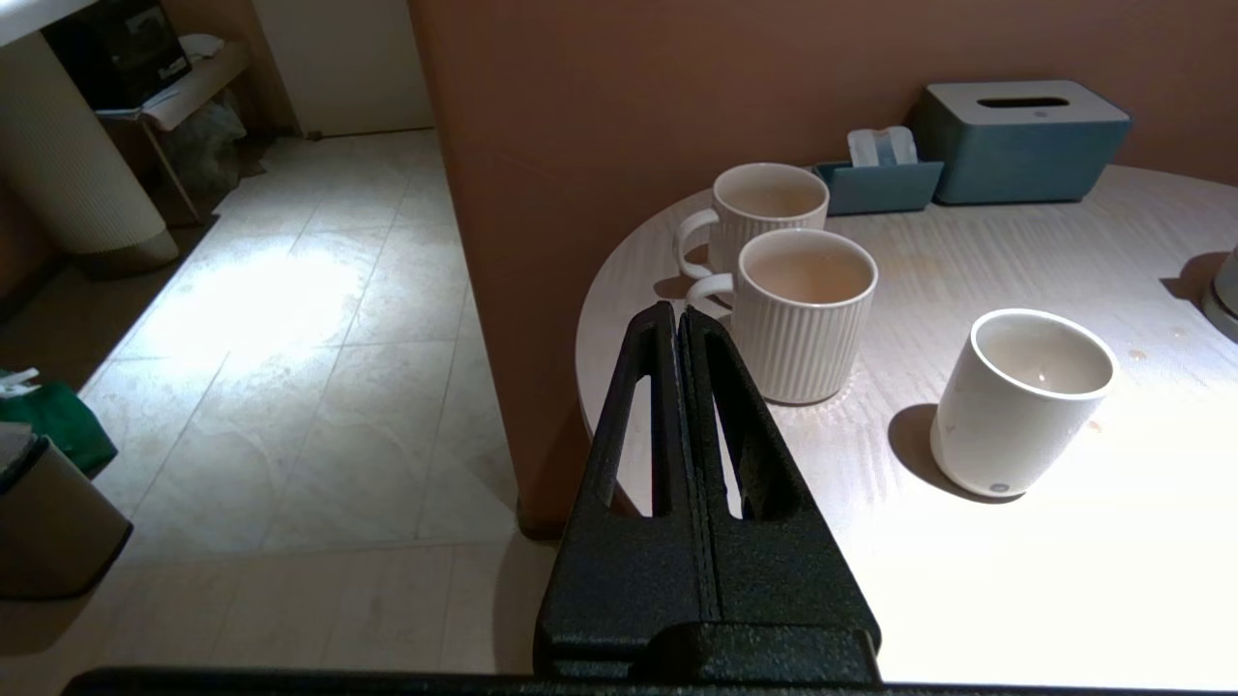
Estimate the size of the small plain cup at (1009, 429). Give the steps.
Actual span ≈ 12.1 cm
Opposite edges: (980, 496), (1060, 316)
Apparent span = √((1060 − 980)² + (496 − 316)²) = 197 px
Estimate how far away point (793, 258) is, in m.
0.468
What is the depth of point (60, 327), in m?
1.609
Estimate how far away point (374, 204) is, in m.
2.023
